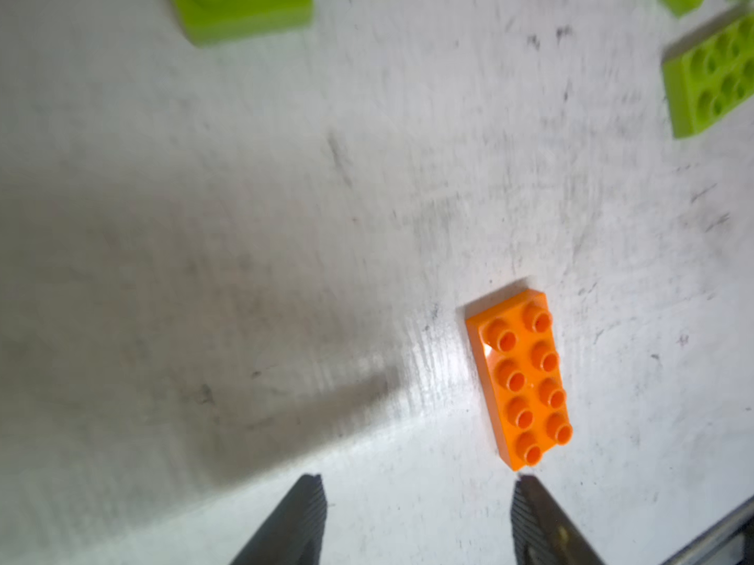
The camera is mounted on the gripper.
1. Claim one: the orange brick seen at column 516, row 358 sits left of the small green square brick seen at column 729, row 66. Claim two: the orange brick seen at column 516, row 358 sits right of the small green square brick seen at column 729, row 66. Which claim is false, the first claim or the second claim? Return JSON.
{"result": "the second claim"}
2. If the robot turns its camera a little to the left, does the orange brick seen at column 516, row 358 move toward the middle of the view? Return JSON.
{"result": "no"}
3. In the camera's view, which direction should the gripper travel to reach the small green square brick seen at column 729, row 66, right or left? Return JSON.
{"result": "right"}
